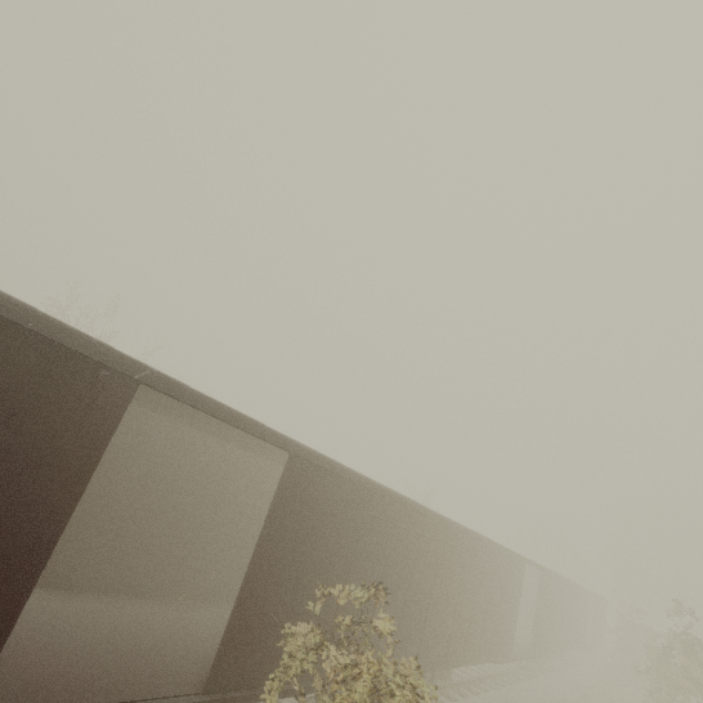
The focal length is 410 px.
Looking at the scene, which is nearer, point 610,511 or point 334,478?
point 334,478

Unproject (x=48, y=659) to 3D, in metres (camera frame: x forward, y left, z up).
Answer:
(4.87, 3.76, -3.83)

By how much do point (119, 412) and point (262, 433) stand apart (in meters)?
2.02

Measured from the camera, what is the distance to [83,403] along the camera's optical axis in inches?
165

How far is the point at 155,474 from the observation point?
8.24 m

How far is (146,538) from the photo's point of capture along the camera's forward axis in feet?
26.6

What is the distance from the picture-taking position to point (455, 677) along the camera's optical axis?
1534cm

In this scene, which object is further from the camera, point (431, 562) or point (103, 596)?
point (431, 562)

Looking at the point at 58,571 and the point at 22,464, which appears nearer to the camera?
the point at 22,464

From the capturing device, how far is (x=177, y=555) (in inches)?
339

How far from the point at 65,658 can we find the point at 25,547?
2393mm

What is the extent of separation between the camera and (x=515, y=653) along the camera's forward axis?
17.0 m

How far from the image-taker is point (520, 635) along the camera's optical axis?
75.3 feet

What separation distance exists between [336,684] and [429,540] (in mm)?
6142

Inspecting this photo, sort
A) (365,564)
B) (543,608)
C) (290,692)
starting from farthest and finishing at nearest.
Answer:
(543,608), (365,564), (290,692)

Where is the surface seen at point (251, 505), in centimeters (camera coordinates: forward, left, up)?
(1020, 254, -389)

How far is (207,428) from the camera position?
882cm

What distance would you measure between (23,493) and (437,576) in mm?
10031

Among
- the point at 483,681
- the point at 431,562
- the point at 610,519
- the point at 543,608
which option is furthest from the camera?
the point at 610,519
